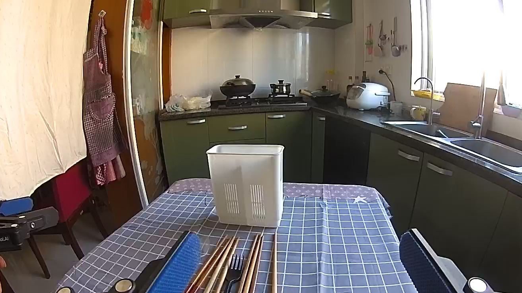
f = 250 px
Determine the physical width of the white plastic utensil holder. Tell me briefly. I'd put it at 5.6 in.
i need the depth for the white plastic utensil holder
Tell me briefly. 17.9 in, roughly.
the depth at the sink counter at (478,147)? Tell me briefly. It's 36.8 in away.
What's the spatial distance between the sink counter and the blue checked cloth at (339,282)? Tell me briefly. That's roughly 40.5 in.
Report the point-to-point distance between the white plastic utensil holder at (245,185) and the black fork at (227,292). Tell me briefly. Roughly 8.1 in in a straight line.
